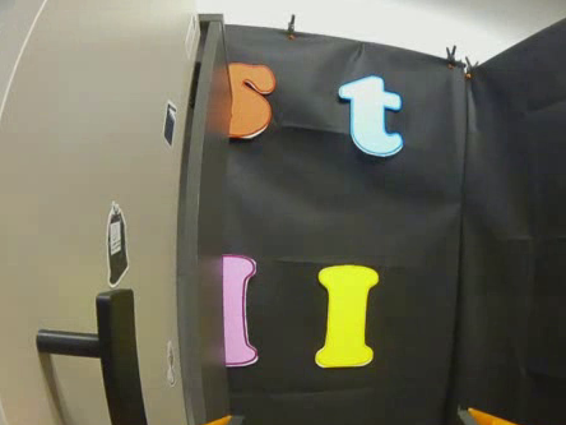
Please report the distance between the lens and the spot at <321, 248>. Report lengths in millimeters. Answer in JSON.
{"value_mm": 863}

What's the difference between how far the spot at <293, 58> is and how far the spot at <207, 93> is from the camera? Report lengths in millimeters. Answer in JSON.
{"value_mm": 538}

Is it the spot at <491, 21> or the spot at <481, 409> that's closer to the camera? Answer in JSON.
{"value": "spot at <481, 409>"}

